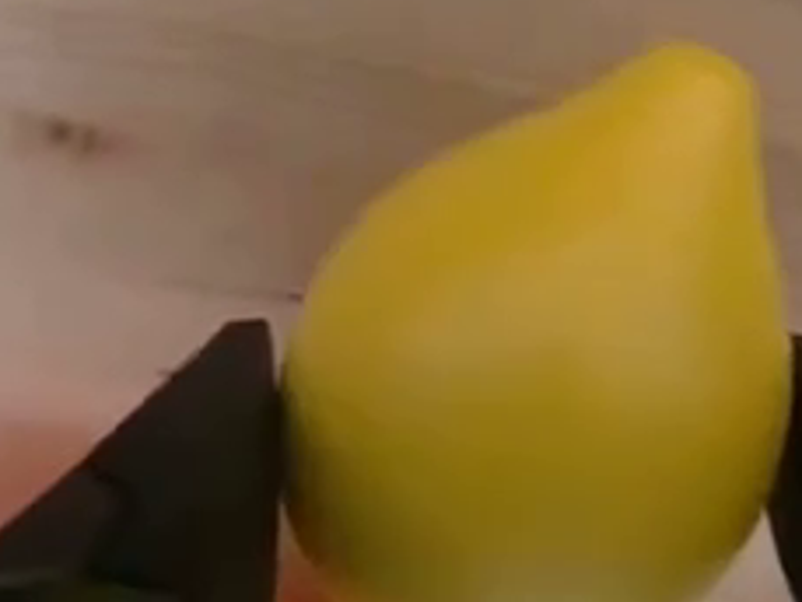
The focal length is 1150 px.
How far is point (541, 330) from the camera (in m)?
0.087
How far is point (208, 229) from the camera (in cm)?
12.4
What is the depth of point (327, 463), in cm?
9.4
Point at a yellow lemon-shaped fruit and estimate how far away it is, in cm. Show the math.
Location: (534, 365)
Edges: (289, 412), (788, 341)
Apparent span = sqrt((788 - 289)^2 + (412 - 341)^2) = 504 px
Physical span ≈ 4.2 cm
Depth = focal length * physical span / apparent span = 1150 * 4.2 / 504 = 9.6 cm
